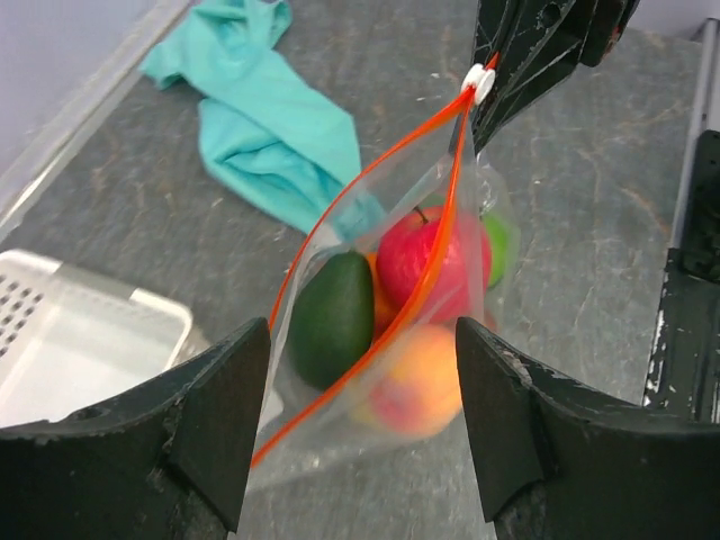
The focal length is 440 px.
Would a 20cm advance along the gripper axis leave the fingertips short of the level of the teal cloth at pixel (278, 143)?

yes

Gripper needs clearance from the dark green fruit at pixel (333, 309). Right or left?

right

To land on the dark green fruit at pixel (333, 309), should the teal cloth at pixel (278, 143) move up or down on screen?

down

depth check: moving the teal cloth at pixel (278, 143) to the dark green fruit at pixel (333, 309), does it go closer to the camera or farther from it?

closer

